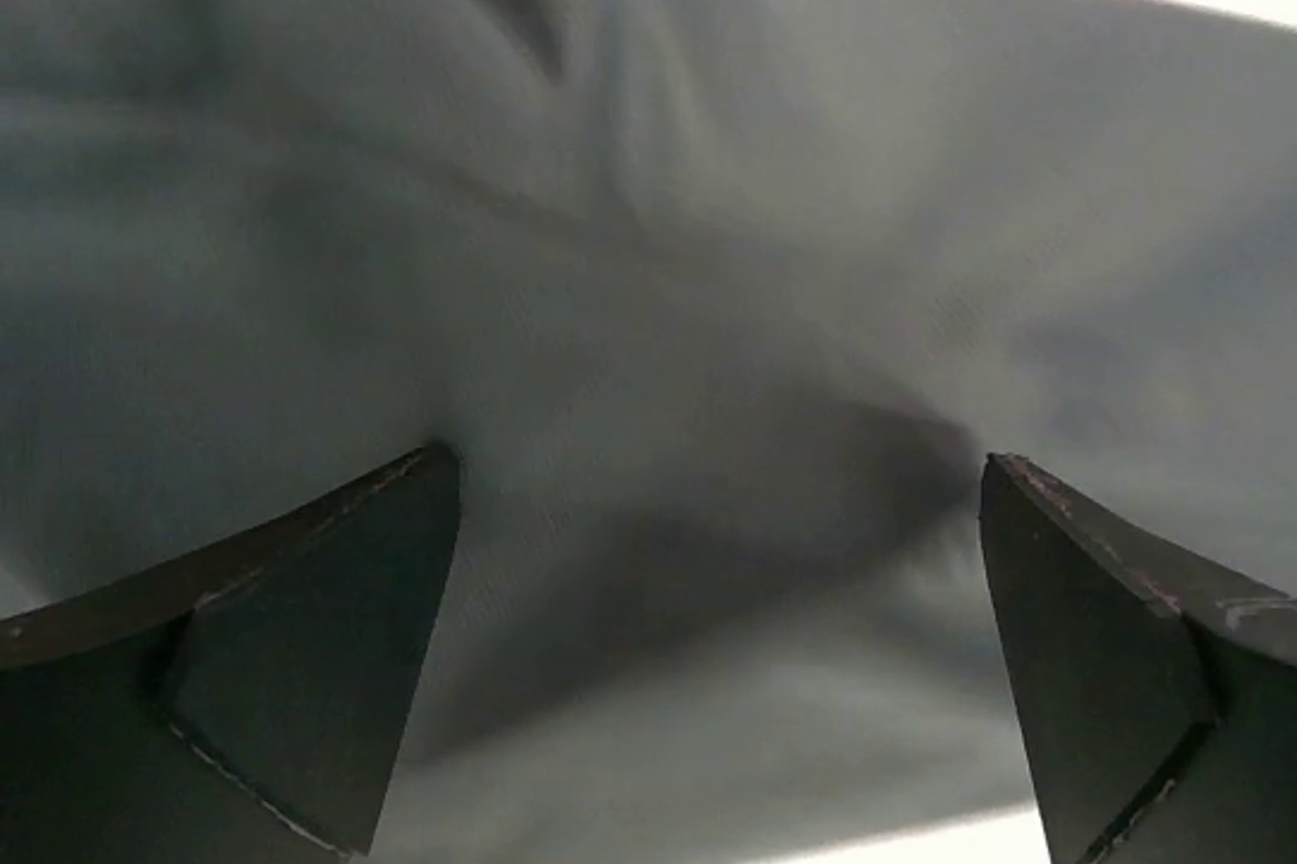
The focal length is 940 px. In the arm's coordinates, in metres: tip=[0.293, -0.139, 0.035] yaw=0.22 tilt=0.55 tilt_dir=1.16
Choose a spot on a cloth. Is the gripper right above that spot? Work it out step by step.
Cloth: at (721, 336)
Going straight down, the gripper lands at: (676, 408)
Gap right in the picture ~ 0.009 m
Gap up in the picture ~ 0.012 m
Picture right, in the arm's axes = (cos(yaw), sin(yaw)) = (cos(0.22), sin(0.22)) = (0.976, 0.218)
Picture up, in the arm's axes = (-sin(yaw), cos(yaw)) = (-0.218, 0.976)
Move = gap right * picture right + gap up * picture up = 0.009 * (0.976, 0.218) + 0.012 * (-0.218, 0.976) = (0.006, 0.014) m
New position = tip + move = (0.293, -0.139) + (0.006, 0.014) = (0.299, -0.125) m
Distance to move = sqrt(0.006**2 + 0.014**2) = 0.015 m
Lined up (within 0.02 m)? 0.015 < 0.02, so yes
